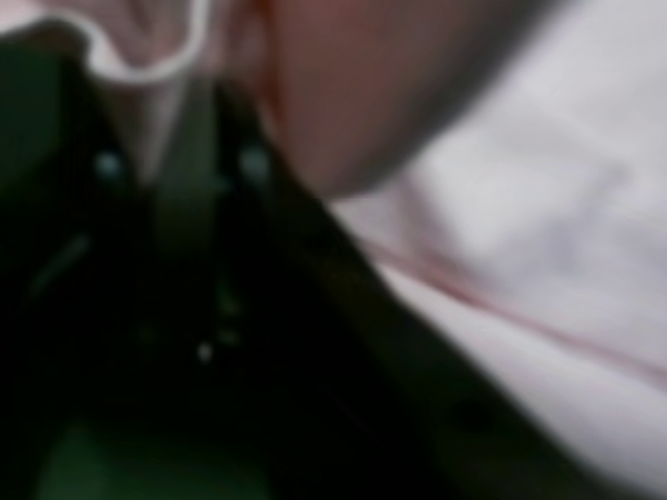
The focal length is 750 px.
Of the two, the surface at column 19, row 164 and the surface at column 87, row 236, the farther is the surface at column 19, row 164.
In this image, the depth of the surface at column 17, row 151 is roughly 6.7 inches.
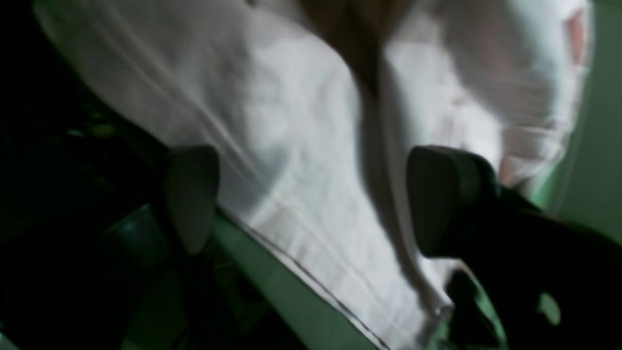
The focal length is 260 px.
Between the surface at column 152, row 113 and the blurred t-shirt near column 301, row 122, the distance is 2.6 inches.
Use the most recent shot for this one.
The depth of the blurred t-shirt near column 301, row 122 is 5.3 inches.
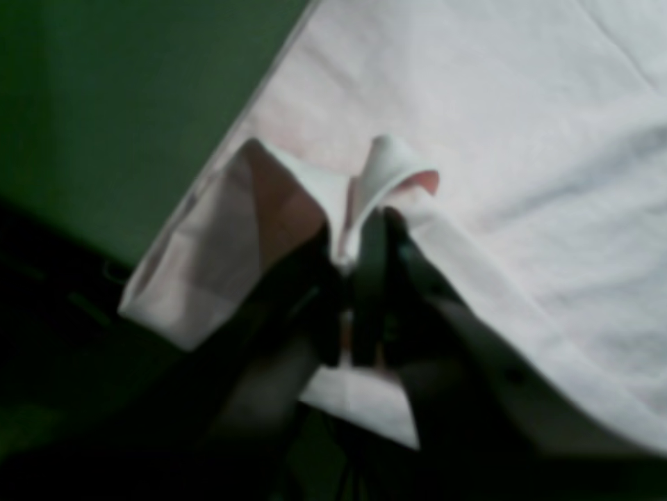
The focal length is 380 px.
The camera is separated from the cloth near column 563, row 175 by 7.7 inches.
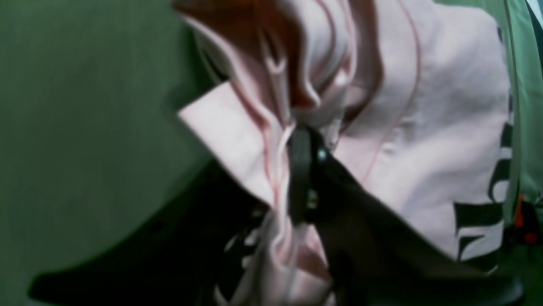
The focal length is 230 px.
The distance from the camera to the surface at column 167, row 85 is 3.9 inches.
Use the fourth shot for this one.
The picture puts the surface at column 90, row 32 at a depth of 3.4 inches.
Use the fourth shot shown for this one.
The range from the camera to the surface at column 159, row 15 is 3.8 inches.
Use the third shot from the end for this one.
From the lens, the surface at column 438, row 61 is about 6.7 inches away.
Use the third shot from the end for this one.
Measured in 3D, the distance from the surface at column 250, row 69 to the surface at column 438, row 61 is 5.1 inches.
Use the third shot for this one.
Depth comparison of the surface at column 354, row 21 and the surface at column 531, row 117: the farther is the surface at column 531, row 117.
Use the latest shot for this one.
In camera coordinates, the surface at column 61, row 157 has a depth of 3.1 inches.
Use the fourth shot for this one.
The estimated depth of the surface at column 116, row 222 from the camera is 3.4 inches.
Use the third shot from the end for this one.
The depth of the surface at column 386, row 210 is 9.1 inches.
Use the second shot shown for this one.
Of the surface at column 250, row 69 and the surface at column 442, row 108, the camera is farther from the surface at column 442, row 108.
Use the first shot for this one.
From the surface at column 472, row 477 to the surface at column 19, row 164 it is 5.6 inches.
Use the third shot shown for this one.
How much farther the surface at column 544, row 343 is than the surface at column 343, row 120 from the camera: 1.5 inches.
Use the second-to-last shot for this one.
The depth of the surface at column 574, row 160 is 7.8 inches.
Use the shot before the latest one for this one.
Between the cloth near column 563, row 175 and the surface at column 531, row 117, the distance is 1.4 inches.
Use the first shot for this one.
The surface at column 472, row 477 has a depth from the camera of 2.4 inches.
